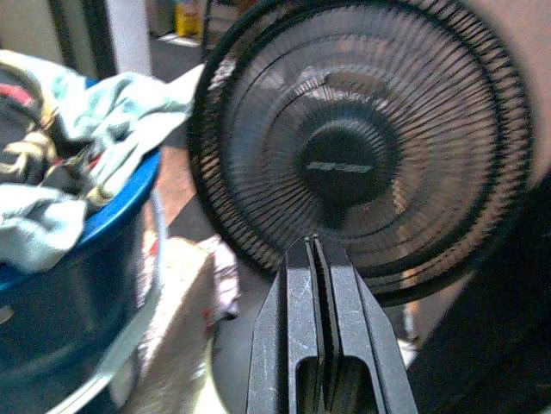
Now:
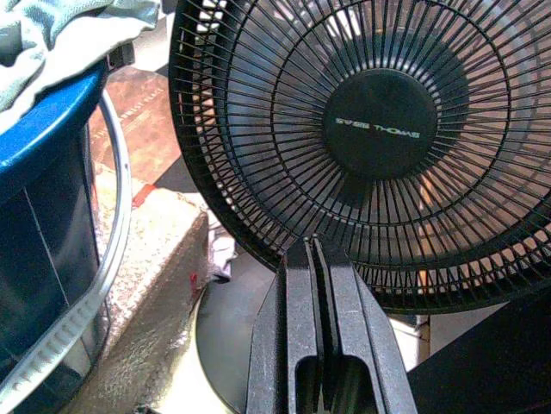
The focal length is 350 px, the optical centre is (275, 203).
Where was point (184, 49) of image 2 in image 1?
[195, 128]
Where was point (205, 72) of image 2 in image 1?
[212, 140]
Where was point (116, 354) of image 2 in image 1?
[149, 379]
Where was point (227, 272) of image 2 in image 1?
[234, 310]
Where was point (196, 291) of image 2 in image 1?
[209, 328]
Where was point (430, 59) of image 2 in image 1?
[365, 121]
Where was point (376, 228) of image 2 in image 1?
[350, 244]
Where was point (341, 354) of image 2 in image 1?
on the gripper
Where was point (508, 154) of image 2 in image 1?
[429, 179]
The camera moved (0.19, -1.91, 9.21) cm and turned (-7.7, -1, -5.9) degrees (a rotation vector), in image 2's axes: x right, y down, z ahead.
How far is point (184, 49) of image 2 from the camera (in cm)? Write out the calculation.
Same point in image 1: (195, 128)
Lens distortion: small
Corrected for the turn = (195, 128) rotated by (7.7, 1, 5.9) degrees = (209, 70)
Parallax in x = 209 - 184 = 25 px
Pixels from centre = 209 - 275 = -66 px
Depth = (focal length * move right - pixels from centre * move ahead) / parallax = (350 * 0.19 - (-66) * 9.21) / 25 = (66.5 - (-607.86)) / 25 = 674.36 / 25 = 27.0 cm
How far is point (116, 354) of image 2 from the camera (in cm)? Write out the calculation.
Same point in image 1: (149, 379)
Lens distortion: small
Corrected for the turn = (149, 379) rotated by (7.7, 1, 5.9) degrees = (148, 310)
Parallax in y = 310 - 354 = -44 px
Pixels from centre = 310 - 203 = 107 px
Depth = (focal length * move down - pixels from centre * move ahead) / parallax = (350 * (-1.91) - 107 * 9.21) / (-44) = (-668.5 - 985.47) / (-44) = -1653.97 / (-44) = 37.6 cm
